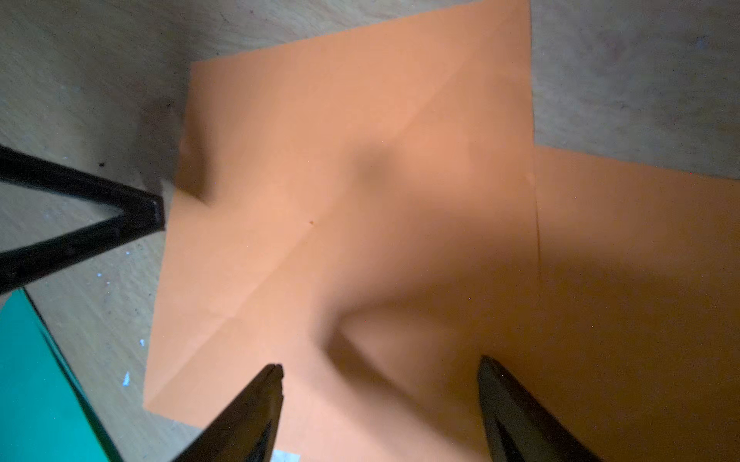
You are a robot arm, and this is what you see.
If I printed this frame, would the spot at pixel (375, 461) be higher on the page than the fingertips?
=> Nope
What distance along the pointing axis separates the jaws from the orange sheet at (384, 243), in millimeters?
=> 37 millimeters
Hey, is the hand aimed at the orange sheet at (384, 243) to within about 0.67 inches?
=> Nope
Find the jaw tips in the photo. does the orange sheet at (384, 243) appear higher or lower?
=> Higher
